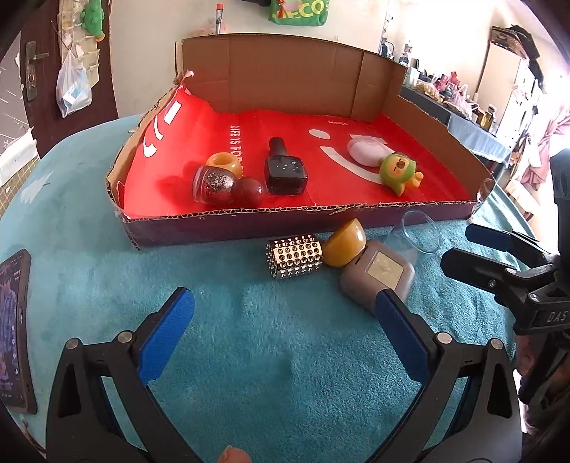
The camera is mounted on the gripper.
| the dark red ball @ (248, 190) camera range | 0.163 metres |
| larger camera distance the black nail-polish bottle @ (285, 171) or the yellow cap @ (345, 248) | The black nail-polish bottle |
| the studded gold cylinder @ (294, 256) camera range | 0.129 metres |
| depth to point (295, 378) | 0.099 metres |
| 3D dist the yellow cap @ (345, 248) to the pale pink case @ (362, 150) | 0.153 metres |
